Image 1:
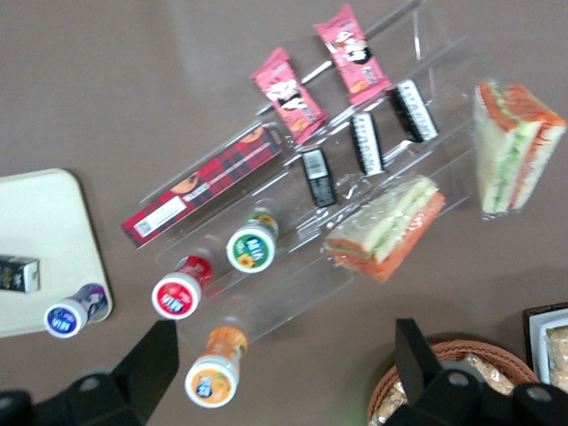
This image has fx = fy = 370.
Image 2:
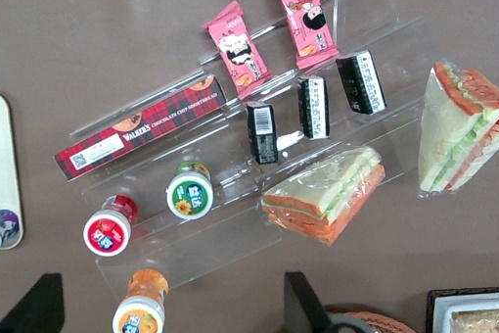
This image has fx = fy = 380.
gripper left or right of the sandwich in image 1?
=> left
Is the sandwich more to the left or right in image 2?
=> right
